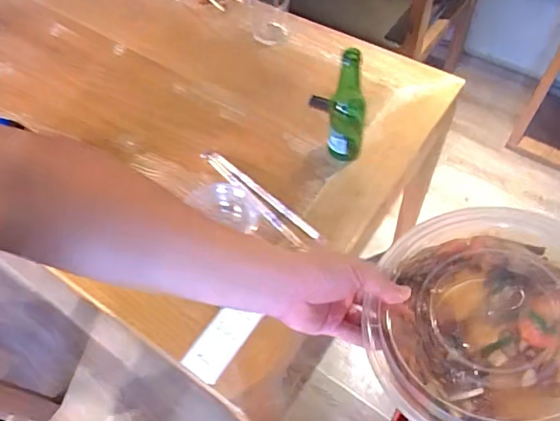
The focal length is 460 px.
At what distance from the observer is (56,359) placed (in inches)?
52.79

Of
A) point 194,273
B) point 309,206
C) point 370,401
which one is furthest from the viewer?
point 370,401

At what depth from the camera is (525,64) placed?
157.1 cm

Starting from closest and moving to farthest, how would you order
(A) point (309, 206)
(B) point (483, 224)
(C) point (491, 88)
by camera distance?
(B) point (483, 224) < (A) point (309, 206) < (C) point (491, 88)

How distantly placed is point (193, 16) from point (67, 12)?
29.6 centimetres

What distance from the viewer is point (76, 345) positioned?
134.8 cm

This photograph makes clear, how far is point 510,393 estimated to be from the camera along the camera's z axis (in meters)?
0.416

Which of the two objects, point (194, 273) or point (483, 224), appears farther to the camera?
point (483, 224)

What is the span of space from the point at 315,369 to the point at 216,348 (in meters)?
0.735

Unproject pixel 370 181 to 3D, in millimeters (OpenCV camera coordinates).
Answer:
(144, -46, 727)

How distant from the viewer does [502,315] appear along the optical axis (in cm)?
44.5

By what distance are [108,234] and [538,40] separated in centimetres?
162.0

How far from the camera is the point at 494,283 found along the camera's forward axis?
1.545ft

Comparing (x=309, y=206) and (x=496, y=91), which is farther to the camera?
(x=496, y=91)

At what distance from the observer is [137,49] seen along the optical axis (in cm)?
94.0

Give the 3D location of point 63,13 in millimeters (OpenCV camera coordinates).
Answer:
(-465, -422, 1001)

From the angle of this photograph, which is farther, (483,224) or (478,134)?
(478,134)

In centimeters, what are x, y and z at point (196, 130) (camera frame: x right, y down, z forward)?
(-14.9, -14.2, 82.1)

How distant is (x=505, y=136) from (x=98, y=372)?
1.485 m

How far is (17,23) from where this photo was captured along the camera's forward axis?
99.8 centimetres

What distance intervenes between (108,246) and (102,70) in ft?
2.088

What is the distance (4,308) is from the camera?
141.7 cm

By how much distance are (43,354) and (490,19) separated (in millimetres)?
1781
